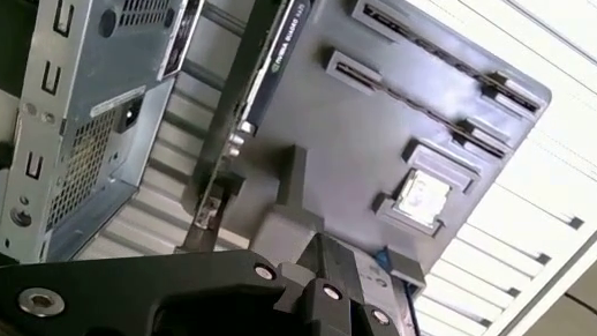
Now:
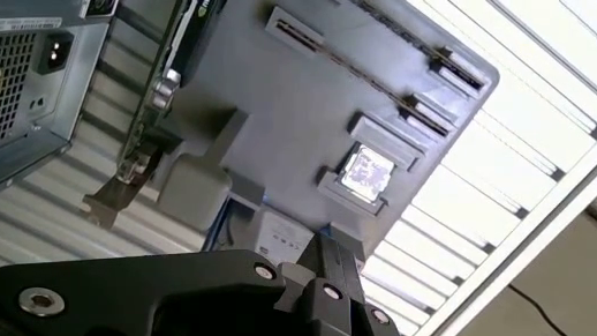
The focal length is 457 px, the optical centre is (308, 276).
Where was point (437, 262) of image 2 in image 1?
[493, 276]
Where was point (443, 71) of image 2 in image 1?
[498, 96]
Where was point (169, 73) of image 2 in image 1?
[244, 125]
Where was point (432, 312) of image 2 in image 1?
[489, 324]
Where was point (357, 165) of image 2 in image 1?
[414, 190]
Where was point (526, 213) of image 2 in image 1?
[580, 222]
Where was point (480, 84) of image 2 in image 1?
[536, 107]
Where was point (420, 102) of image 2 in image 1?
[475, 127]
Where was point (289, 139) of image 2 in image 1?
[347, 170]
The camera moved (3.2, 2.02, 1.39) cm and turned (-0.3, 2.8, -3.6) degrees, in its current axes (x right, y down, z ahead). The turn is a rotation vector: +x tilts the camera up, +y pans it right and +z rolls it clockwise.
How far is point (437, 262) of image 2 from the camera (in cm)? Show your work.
In image 1: (493, 276)
Lens distortion: small
With the camera's turn undone = (493, 276) rotated by (0.3, -2.8, 3.6) degrees = (467, 284)
Shift in x = 467 - 437 = 30 px
Pixels from centre = 467 - 308 = 159 px
Depth = (focal length * move right - pixels from centre * move ahead) / shift = (457 * 3.2 - 159 * 1.39) / 30 = (1462.4 - 221.01) / 30 = 1241.39 / 30 = 41.4 cm
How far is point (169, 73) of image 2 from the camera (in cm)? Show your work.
In image 1: (244, 125)
Lens distortion: small
With the camera's turn undone = (244, 125) rotated by (0.3, -2.8, 3.6) degrees = (231, 117)
Shift in x = 231 - 169 = 62 px
Pixels from centre = 231 - 308 = -77 px
Depth = (focal length * move right - pixels from centre * move ahead) / shift = (457 * 3.2 - (-77) * 1.39) / 62 = (1462.4 - (-107.03)) / 62 = 1569.43 / 62 = 25.3 cm
